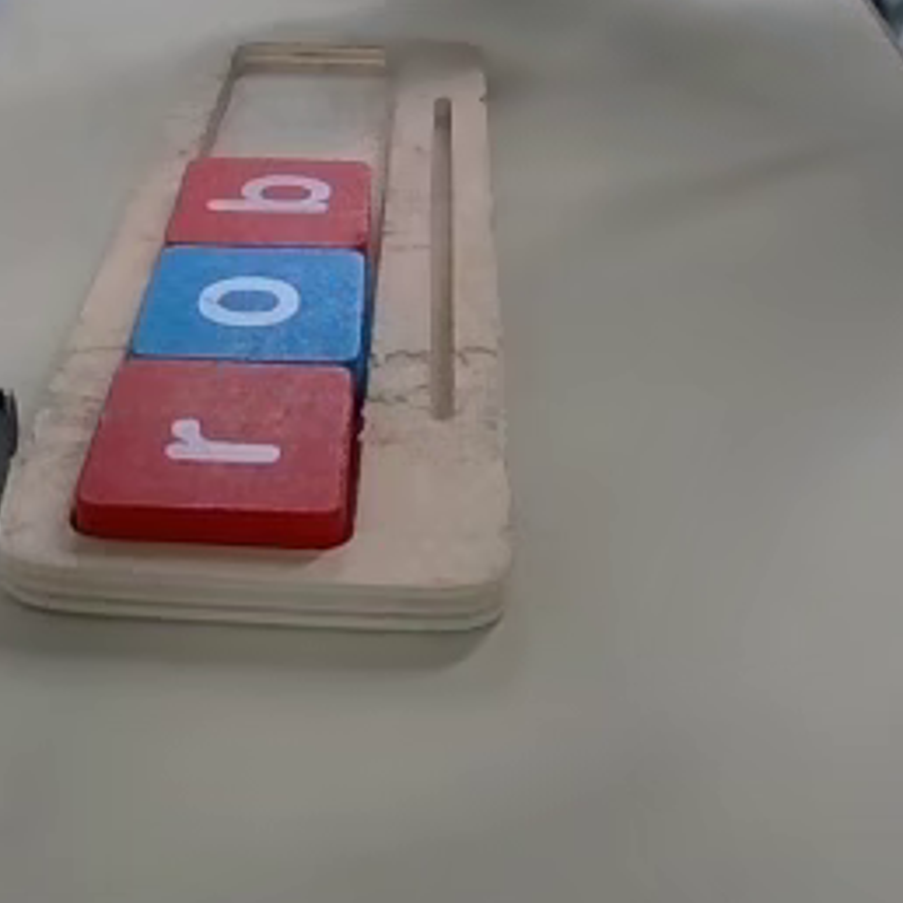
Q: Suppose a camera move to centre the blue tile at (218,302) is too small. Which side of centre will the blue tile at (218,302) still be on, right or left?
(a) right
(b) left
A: b
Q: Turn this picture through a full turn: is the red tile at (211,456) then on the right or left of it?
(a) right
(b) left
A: b
